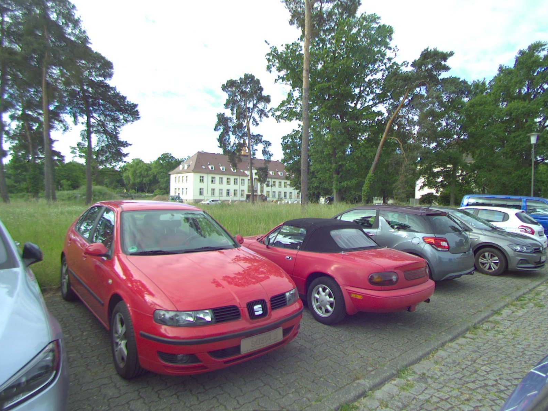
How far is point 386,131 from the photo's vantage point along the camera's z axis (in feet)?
141

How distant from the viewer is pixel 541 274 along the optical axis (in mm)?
7690

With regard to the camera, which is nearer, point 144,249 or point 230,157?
point 144,249

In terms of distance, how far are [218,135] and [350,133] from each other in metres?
20.9

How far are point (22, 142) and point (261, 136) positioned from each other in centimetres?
3397

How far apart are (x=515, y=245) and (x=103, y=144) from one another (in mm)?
46524

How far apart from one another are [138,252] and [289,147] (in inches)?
2679

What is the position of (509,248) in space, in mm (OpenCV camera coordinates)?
(5132, 900, 7507)

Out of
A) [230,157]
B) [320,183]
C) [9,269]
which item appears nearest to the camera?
[9,269]

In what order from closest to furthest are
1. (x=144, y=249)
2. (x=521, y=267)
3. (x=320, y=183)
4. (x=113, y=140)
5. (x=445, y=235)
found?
(x=144, y=249) → (x=445, y=235) → (x=521, y=267) → (x=113, y=140) → (x=320, y=183)

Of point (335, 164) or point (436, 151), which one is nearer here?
point (335, 164)

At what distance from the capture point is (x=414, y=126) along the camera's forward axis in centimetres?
4350

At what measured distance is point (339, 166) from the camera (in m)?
47.6

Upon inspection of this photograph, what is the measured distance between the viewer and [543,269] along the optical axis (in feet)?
27.4

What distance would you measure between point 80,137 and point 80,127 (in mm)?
1076

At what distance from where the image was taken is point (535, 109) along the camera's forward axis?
55706 millimetres

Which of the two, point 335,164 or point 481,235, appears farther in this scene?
point 335,164

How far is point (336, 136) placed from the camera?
43.0 m

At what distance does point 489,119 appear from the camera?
56272mm

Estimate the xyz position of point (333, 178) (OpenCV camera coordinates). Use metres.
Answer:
(7.99, -3.50, 46.13)

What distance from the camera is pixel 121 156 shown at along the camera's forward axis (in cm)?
4306

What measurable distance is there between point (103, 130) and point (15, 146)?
514 inches

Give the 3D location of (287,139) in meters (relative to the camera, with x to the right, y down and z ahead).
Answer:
(2.98, -14.22, 76.06)
